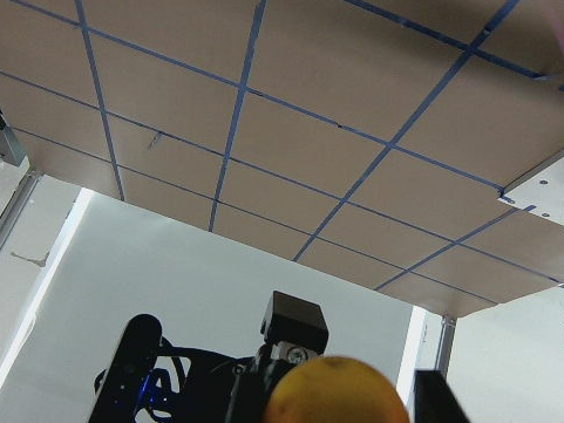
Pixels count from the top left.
Give the depth of the surface at (x=474, y=404) relative to the camera. No need to be exact. Don't use digits.
two hundred fifty-three centimetres
What depth does the camera see the surface at (x=170, y=393) at? No need to be exact. Don't use digits.
thirty-one centimetres
i need the depth for the surface at (x=216, y=311)
No need to be exact. Don't use digits.
two hundred forty-four centimetres
If I drew a straight line from the surface at (x=110, y=0) to the surface at (x=474, y=404), how long would it be? No need to be exact. Don't use digits.
two hundred forty-five centimetres
The surface at (x=489, y=271) vs the surface at (x=110, y=0), which is nearer the lens?
the surface at (x=110, y=0)
From the camera, how far is the surface at (x=454, y=155)? No need to be exact. Don't use digits.
eighty centimetres
From the camera, how far is the surface at (x=90, y=271)? No need to be exact. Don't use digits.
two hundred forty-five centimetres
